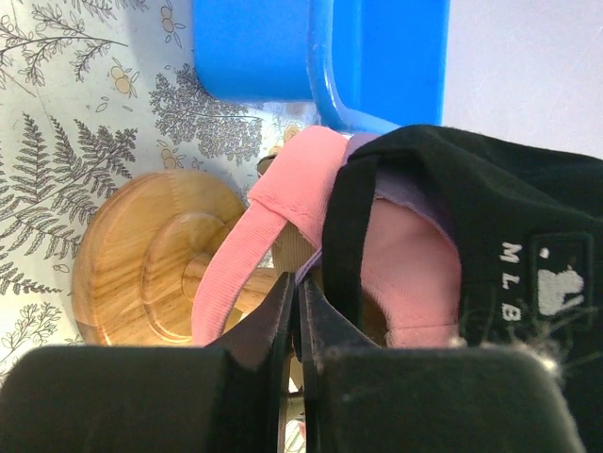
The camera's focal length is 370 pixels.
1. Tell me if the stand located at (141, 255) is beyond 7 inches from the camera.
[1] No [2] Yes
[2] Yes
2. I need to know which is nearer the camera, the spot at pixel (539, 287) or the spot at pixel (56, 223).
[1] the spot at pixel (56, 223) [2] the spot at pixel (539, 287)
[2] the spot at pixel (539, 287)
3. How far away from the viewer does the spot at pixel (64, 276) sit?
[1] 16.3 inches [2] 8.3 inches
[2] 8.3 inches
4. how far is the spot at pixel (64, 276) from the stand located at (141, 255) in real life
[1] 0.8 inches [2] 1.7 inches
[2] 1.7 inches
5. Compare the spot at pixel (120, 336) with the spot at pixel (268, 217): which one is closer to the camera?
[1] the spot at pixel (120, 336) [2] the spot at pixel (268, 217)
[2] the spot at pixel (268, 217)
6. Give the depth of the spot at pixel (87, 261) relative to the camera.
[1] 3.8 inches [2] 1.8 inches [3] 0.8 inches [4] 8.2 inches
[4] 8.2 inches
